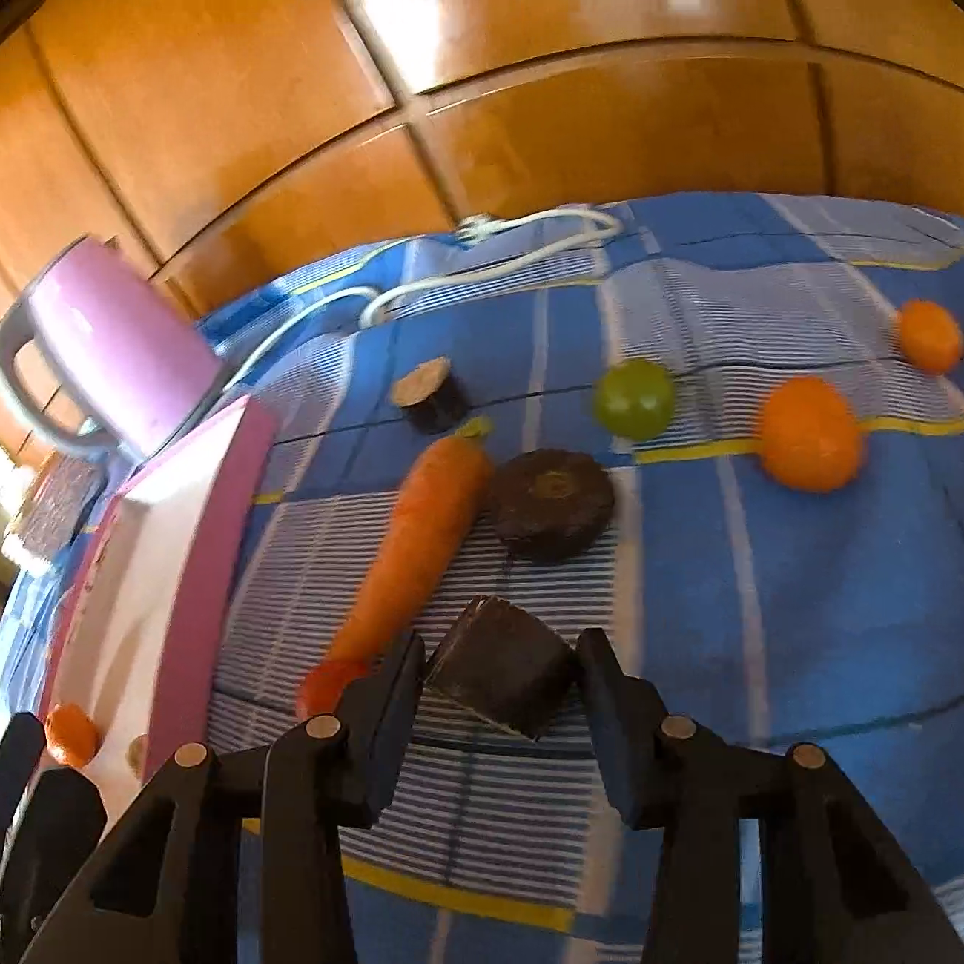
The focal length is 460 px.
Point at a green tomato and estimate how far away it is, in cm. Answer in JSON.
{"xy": [634, 393], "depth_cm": 15.8}
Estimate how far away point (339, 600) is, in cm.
17.3
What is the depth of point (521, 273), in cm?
28.8
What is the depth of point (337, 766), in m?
0.070
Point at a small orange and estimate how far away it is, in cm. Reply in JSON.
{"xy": [811, 437], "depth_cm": 11.8}
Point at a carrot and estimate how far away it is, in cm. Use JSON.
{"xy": [440, 497], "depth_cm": 16.0}
